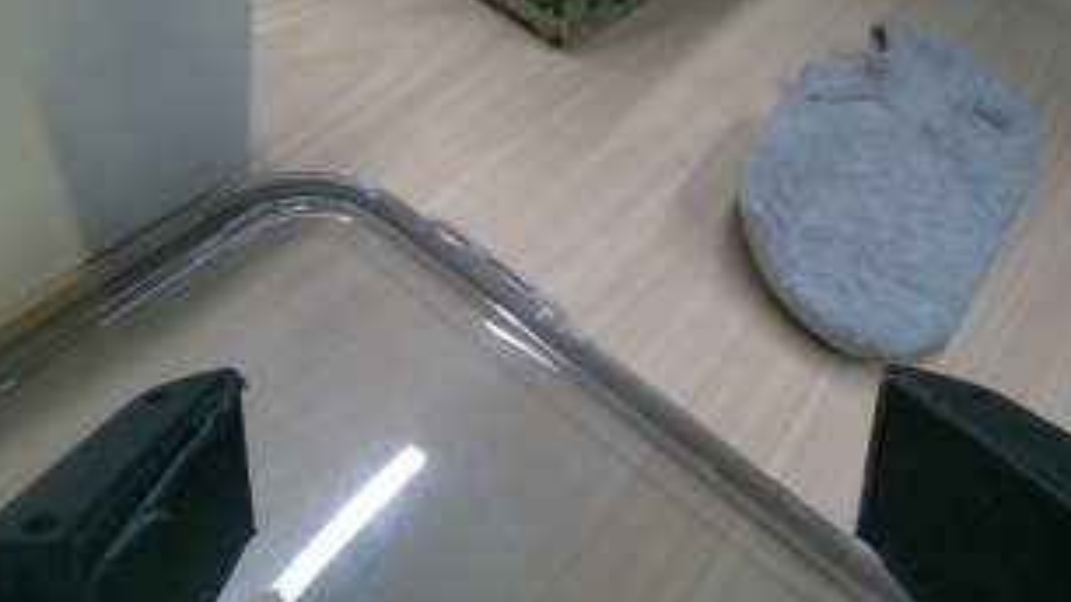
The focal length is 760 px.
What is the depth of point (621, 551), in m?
0.15
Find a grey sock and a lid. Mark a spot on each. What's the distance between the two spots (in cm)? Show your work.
Grey sock: at (894, 166), depth ≈ 22.9 cm
Lid: at (537, 596), depth ≈ 14.1 cm
Gap across the image ≈ 15.4 cm
Depth gap = 22.9 - 14.1 = 8.8 cm
Straight-line distance = √(gap across the image² + depth gap²) = √(15.4² + 8.8²) = 17.7 cm
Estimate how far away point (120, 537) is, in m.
0.07
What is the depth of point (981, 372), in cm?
19.7
